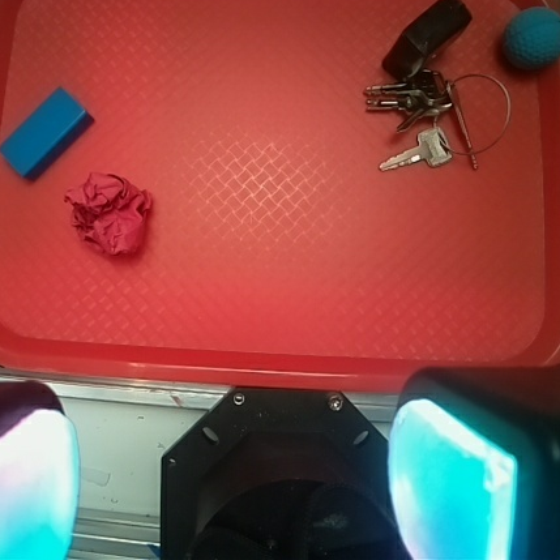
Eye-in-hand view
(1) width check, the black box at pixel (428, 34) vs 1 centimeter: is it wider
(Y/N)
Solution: Y.
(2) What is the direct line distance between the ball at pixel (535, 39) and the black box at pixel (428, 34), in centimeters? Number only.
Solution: 7.8
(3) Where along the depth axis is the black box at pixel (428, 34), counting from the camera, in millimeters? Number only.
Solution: 257
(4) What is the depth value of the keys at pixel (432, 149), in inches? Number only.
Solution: 11.2
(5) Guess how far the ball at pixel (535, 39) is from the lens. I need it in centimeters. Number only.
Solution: 26.2
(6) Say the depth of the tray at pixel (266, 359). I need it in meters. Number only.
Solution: 0.273
